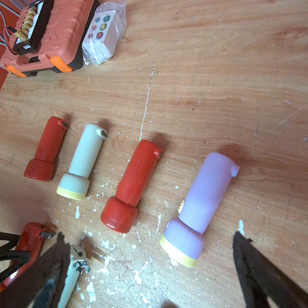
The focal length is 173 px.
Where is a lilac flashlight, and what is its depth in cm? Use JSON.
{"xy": [202, 202], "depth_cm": 19.7}
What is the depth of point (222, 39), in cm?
28.4
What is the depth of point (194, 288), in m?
0.21
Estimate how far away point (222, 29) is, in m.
0.29
